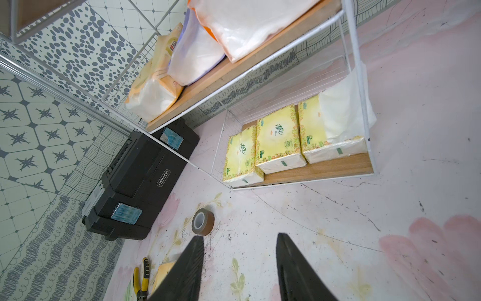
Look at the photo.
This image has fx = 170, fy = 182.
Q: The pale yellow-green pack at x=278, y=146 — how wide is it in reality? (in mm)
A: 91mm
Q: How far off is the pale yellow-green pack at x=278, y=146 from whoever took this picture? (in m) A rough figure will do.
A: 0.33m
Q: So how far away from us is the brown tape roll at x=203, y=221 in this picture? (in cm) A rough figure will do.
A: 42cm
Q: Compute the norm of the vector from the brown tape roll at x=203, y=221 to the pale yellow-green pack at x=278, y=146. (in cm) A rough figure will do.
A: 25cm
